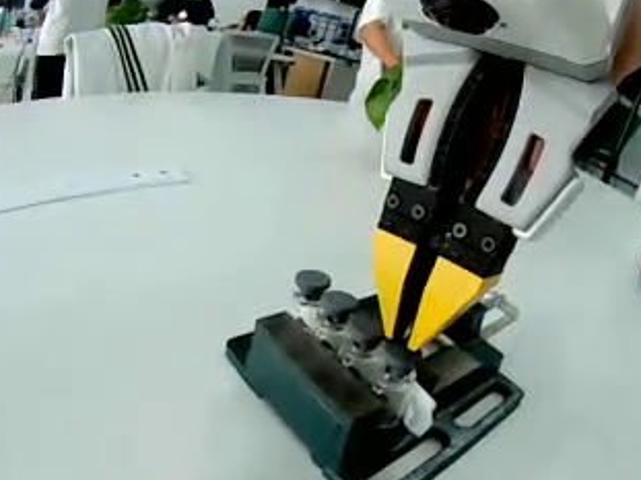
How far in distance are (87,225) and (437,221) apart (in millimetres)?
357

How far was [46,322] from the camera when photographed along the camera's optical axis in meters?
0.251

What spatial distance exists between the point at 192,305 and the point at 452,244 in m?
0.209

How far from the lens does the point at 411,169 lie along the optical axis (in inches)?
6.60

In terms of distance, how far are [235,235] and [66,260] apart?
168 millimetres

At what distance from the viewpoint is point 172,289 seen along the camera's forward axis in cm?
32.0

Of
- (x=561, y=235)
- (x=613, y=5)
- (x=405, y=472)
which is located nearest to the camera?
(x=613, y=5)

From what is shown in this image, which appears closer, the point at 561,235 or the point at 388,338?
the point at 388,338

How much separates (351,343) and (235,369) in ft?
0.264

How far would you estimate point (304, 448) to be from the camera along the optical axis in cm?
20.7

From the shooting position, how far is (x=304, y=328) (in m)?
0.220

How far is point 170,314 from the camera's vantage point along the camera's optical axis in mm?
290

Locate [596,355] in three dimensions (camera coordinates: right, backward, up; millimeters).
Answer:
(271, -353, -108)

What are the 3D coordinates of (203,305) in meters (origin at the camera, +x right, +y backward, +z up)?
(-0.087, -0.308, -0.045)

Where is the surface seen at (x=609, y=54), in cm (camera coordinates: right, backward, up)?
(8.1, -10.2, 6.2)

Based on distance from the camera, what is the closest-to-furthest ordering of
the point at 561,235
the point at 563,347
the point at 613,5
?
1. the point at 613,5
2. the point at 563,347
3. the point at 561,235

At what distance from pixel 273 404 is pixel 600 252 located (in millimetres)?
659

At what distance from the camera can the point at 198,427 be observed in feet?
0.677

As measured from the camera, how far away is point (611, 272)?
563 mm

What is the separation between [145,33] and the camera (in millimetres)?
936

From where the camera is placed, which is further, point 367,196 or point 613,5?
point 367,196

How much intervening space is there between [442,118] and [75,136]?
636 millimetres

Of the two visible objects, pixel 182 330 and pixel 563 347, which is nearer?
pixel 182 330
